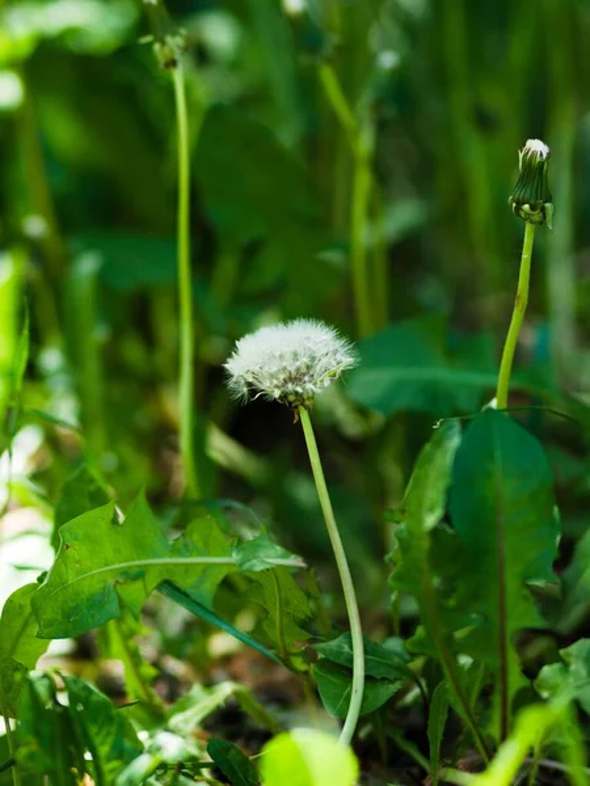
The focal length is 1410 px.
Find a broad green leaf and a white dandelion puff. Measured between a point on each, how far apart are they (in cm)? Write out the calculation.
Broad green leaf: pixel (502, 539), depth ≈ 43.1 cm
White dandelion puff: pixel (289, 362), depth ≈ 43.9 cm
Offset in the image plane ≈ 8.5 cm
Depth offset = 43.9 - 43.1 = 0.8 cm
Total distance = √(offset in the image plane² + depth offset²) = √(8.5² + 0.8²) = 8.5 cm
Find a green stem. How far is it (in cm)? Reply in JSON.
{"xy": [185, 292], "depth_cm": 56.7}
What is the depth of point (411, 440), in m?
0.679
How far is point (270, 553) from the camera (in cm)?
44.7
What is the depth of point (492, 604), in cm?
43.7
